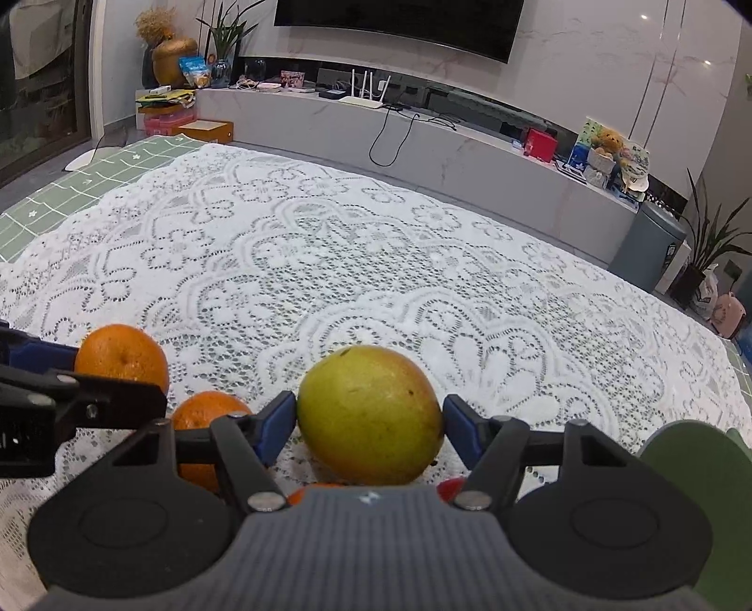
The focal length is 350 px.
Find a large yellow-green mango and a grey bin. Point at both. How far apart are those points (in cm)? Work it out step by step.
Large yellow-green mango: pixel (371, 415), depth ≈ 12.1 cm
Grey bin: pixel (653, 254), depth ≈ 110.3 cm
Gap in the image plane ≈ 121.8 cm
Depth gap = 110.3 - 12.1 = 98.2 cm
Total distance = √(gap in the image plane² + depth gap²) = √(121.8² + 98.2²) = 156.5 cm
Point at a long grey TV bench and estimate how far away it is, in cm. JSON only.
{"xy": [423, 140], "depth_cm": 143.0}
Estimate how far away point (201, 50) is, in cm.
154.6
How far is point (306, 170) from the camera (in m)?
0.442
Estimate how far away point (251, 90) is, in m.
1.511
